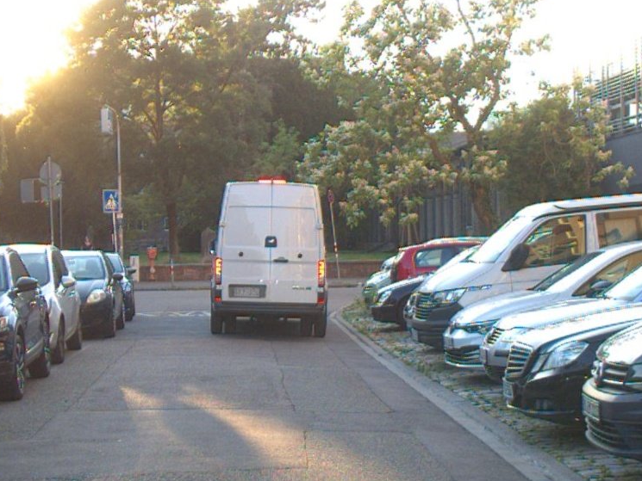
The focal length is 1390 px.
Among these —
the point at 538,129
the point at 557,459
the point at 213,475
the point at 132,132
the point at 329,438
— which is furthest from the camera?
the point at 132,132

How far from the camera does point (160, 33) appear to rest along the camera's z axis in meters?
69.7

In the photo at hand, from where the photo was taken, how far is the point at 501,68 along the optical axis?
158 ft

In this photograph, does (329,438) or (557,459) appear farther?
(329,438)

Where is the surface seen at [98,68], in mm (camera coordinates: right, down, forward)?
(-10748, -7957, 66994)

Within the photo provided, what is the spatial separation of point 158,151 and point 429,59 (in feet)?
69.9

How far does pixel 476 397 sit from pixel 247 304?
31.2 ft

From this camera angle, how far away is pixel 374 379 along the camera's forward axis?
16.4 metres

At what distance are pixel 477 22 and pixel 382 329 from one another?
2513 cm

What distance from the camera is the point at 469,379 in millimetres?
16011

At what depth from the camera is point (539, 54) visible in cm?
4974

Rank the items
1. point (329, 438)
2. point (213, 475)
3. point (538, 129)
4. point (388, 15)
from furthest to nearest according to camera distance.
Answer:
1. point (538, 129)
2. point (388, 15)
3. point (329, 438)
4. point (213, 475)

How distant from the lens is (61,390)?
1493cm

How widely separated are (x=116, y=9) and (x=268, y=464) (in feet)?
204

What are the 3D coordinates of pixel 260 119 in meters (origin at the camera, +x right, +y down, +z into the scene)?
(-3.23, -6.22, 74.54)

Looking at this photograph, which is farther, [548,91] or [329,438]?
[548,91]

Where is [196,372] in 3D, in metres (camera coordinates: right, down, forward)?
(-1.51, 1.52, 16.82)

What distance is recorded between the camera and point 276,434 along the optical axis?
11203 mm

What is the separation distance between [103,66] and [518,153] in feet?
67.7

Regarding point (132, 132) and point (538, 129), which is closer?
point (538, 129)

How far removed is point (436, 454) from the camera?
10.4 m

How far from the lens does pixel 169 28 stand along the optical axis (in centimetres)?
6975

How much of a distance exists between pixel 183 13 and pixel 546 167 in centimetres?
2007
